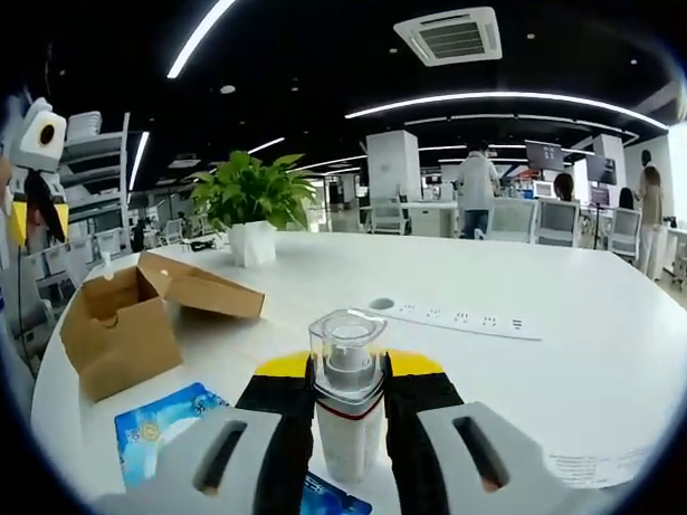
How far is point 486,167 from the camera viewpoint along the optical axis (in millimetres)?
2009

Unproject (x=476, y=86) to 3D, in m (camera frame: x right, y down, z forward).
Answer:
(2.105, -2.706, 2.550)

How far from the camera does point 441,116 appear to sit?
4272mm

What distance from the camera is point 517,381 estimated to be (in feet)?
0.52

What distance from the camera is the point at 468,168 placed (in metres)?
2.17

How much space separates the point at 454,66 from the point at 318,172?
4.01m

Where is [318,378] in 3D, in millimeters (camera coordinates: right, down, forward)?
(-11, 51, 91)

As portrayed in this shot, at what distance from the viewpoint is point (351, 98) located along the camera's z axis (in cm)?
336.0

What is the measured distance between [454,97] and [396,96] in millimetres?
1001

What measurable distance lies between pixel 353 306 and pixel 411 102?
13.416 feet

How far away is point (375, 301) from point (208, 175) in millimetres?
583

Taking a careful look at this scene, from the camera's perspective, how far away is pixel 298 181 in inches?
25.44

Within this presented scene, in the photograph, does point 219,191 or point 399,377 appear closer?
point 399,377

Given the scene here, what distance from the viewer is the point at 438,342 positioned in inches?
10.03

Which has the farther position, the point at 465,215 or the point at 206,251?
the point at 465,215

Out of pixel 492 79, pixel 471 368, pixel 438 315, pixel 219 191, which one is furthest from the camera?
pixel 492 79

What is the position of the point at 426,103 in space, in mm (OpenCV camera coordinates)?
(1604, -3005, 3674)

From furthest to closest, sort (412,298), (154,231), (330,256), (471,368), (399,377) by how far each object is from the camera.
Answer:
(154,231)
(330,256)
(412,298)
(471,368)
(399,377)

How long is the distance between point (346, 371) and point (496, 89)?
4.30 meters

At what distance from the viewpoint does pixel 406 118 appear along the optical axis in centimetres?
459.5

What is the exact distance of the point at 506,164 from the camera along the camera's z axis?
16.272 ft

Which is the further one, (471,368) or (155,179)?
(155,179)

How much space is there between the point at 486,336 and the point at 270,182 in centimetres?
60.3
